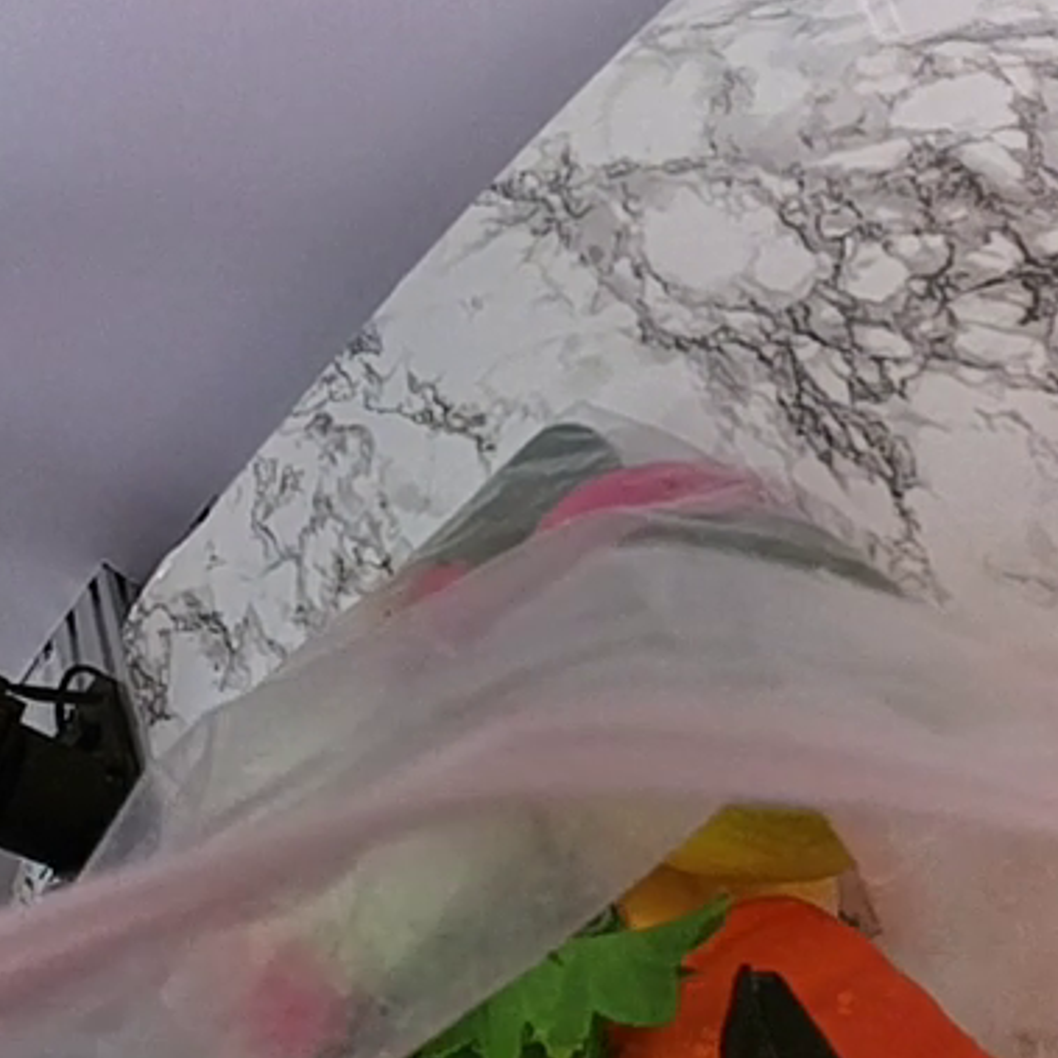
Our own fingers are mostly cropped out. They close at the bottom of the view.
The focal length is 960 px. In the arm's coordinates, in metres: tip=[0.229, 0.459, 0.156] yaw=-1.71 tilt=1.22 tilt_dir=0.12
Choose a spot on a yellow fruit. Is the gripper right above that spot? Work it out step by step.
Yellow fruit: pixel (746, 841)
Spot straight below the gripper: (642, 1037)
Offset right in the image ≈ -0.004 m
Offset up in the image ≈ 0.040 m
Image right, in the arm's axes = (cos(yaw), sin(yaw)) = (cos(-1.71), sin(-1.71)) = (-0.139, -0.990)
Image up, in the arm's axes = (-sin(yaw), cos(yaw)) = (0.990, -0.139)
Move = offset right · image right + offset up · image up = -0.004 · (-0.139, -0.990) + 0.040 · (0.990, -0.139) = (0.040, -0.002) m
Target = tip + move = (0.229, 0.459) + (0.040, -0.002) = (0.269, 0.457) m
Distance to move = √(0.040² + (-0.002)²) = 0.040 m
Lined up (within 0.02 m)? 0.040 ≥ 0.02, so no
